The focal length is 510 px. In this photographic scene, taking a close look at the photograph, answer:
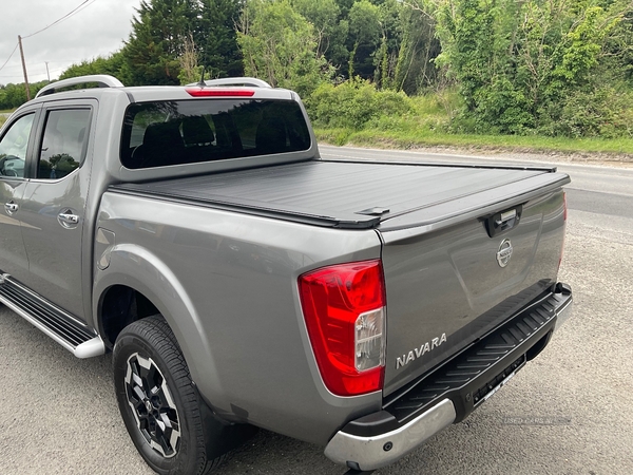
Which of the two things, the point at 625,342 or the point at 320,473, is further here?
the point at 625,342

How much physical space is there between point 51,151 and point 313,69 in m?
32.0

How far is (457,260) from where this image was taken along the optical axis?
2062 mm

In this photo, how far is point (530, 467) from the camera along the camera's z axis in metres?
2.51

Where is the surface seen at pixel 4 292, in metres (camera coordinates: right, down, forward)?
(-2.43, 0.43, 3.97)

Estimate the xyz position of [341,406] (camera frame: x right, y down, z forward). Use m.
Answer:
(0.09, 0.61, 1.83)

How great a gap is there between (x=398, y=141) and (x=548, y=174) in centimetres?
2006

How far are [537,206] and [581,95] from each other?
61.7ft

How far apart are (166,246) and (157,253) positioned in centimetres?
8

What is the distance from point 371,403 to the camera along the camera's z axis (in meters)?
1.87

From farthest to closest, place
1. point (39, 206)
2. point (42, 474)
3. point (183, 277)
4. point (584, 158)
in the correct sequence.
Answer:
point (584, 158)
point (39, 206)
point (42, 474)
point (183, 277)

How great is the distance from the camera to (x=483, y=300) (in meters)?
2.29

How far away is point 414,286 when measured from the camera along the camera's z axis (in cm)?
189

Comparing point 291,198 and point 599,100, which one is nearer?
point 291,198

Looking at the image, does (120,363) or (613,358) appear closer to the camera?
(120,363)

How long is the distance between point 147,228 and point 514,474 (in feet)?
6.90

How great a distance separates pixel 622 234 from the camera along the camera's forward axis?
22.0 feet

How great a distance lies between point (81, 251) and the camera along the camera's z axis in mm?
2855

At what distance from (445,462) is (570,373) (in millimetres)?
1326

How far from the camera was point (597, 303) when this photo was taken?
4453 mm

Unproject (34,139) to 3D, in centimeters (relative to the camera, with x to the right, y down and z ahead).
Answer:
(-196, -68, 354)

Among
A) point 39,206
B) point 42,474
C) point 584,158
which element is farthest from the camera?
point 584,158

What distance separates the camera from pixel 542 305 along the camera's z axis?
2725mm
